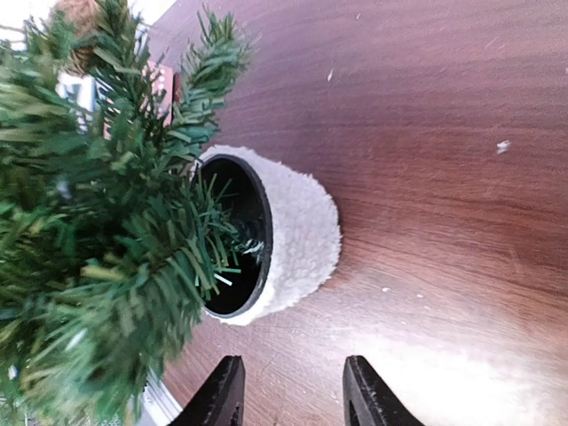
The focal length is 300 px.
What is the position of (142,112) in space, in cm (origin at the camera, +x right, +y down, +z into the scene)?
(-5.9, -4.0, 10.7)

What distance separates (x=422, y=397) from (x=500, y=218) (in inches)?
4.32

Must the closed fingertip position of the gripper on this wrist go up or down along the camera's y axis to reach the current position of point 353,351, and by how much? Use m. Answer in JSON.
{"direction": "down", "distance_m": 0.036}

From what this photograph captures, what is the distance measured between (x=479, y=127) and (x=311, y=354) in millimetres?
184

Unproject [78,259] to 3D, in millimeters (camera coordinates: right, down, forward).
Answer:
(-67, 16, 80)

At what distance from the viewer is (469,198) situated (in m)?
0.136

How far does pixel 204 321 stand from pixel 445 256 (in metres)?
0.259

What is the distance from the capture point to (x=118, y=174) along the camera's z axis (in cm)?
9.0

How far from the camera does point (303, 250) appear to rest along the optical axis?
0.158m

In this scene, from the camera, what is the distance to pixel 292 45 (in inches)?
9.25

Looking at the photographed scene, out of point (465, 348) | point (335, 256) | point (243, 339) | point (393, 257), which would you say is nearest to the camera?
point (465, 348)

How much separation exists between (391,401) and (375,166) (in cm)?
14.0

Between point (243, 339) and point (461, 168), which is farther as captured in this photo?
point (243, 339)

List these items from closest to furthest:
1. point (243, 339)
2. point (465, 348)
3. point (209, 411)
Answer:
point (209, 411)
point (465, 348)
point (243, 339)

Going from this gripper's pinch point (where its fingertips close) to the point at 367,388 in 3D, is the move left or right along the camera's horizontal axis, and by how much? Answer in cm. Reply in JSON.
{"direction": "right", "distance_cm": 2.0}

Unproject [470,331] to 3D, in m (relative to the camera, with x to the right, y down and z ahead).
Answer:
(0.095, 0.063, 0.129)

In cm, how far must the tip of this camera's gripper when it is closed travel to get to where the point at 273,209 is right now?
7.6

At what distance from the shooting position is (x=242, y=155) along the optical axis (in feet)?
0.532

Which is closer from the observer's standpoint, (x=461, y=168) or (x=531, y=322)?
(x=531, y=322)

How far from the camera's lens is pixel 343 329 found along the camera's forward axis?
7.28 inches

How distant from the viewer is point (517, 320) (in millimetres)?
112

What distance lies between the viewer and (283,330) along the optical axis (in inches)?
8.80

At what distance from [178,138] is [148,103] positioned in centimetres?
2.0

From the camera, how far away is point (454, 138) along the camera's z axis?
0.466 ft

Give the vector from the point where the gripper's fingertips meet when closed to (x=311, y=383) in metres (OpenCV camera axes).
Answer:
(0.016, 0.074, 0.107)

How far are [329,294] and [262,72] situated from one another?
204mm
